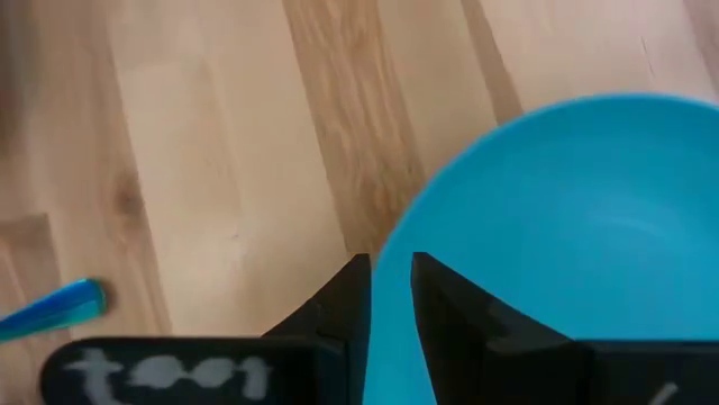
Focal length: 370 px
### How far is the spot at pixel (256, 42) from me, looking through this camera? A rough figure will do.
Approximately 185 mm.

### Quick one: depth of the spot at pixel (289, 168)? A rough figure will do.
Approximately 180 mm.

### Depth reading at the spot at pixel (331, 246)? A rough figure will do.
Approximately 178 mm.

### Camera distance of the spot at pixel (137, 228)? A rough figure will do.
Approximately 172 mm.

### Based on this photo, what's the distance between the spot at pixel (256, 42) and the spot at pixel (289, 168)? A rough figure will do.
Approximately 68 mm.

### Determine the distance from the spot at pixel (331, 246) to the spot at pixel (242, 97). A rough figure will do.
Approximately 87 mm.

